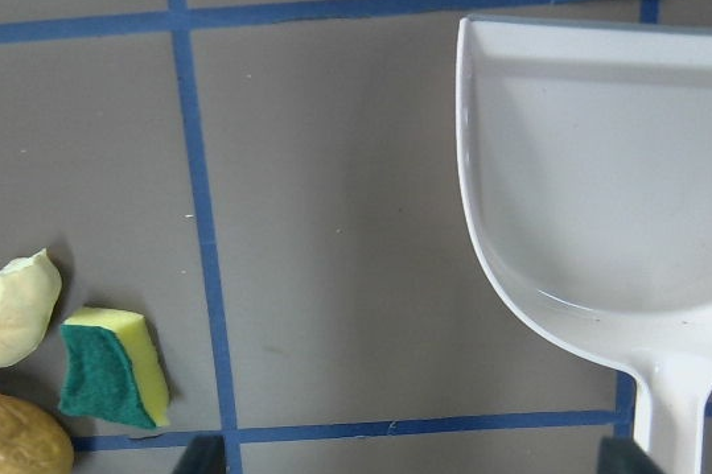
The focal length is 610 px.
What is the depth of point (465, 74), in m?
0.312
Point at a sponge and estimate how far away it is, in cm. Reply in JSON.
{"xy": [114, 382], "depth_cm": 33.6}
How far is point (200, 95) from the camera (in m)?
0.322
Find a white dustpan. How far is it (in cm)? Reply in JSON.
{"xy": [618, 144], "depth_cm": 32.7}
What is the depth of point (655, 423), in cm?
30.9
